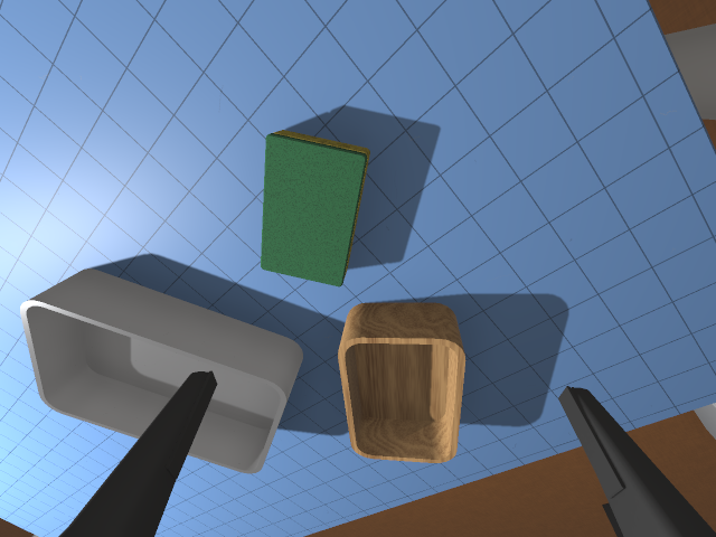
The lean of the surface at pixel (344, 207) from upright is 90 degrees.
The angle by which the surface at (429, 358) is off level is 0 degrees.
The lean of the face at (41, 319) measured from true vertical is 0 degrees.
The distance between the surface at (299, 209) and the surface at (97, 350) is 30.2cm.
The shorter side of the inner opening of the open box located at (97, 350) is 13.9cm.
